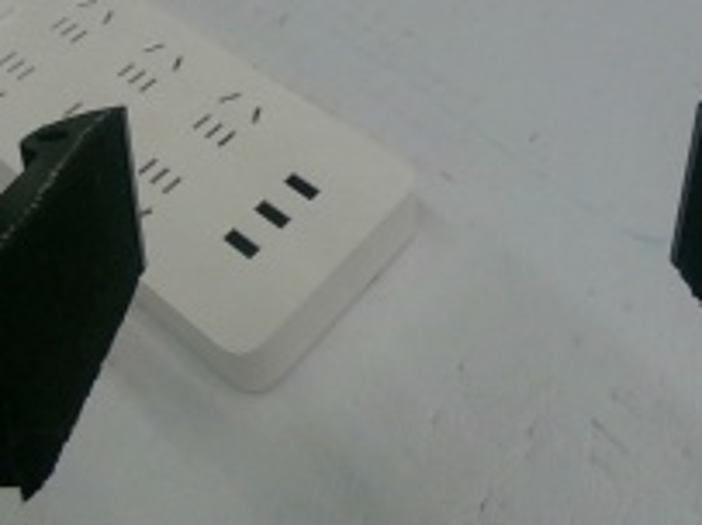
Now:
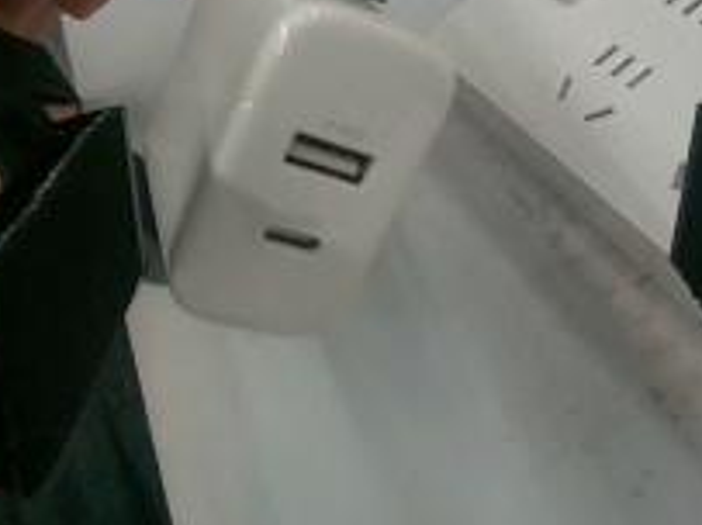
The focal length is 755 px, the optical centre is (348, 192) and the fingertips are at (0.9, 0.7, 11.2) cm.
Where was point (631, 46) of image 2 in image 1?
[22, 53]
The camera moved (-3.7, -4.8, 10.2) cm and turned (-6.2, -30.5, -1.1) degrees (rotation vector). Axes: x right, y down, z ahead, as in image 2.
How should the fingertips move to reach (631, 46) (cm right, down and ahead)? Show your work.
Same point in image 1: (22, 53)
Lens distortion: small
Without the rotation = (22, 53) rotated by (6.2, 30.5, 1.1) degrees = (444, -24)
Shift in x = 444 - 631 = -187 px
Pixels from centre = 444 - 348 = 96 px
Depth = (focal length * move right - pixels from centre * move ahead) / shift = (755 * (-3.7) - 96 * 10.2) / (-187) = (-2793.5 - 979.2) / (-187) = -3772.7 / (-187) = 20.2 cm
Right of the camera = (x - centre x) * depth / focal length = (631 - 348) * 20.2 / 755 = 7.6 cm
Down from the camera = (y - centre y) * depth / focal length = (46 - 192) * 20.2 / 755 = -3.9 cm
Offset = (right, down, depth) - fingertips = (7.6, -3.9, 20.2) - (0.9, 0.7, 11.2) = (6.7, -4.6, 9.0) cm
Between the fingers? no
